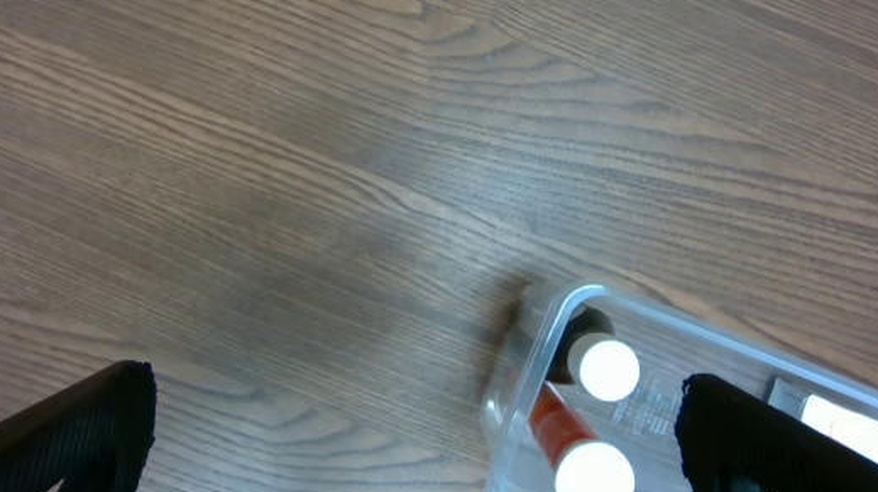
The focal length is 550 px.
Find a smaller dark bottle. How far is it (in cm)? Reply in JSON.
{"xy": [594, 360], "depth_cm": 26.3}
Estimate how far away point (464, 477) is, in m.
0.372
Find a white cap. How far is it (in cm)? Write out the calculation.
Position in the image: (594, 474)
Edges: (555, 471), (633, 471)
Size in the image = 633 − 555 = 78 px
Real size ≈ 3.4 cm
Distance = focal length × real size / size in the image = 550 × 3.4 / 78 = 24.0 cm
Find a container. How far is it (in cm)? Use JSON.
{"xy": [680, 347], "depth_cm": 38.4}
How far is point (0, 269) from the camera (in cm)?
35.4
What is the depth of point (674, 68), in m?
0.387
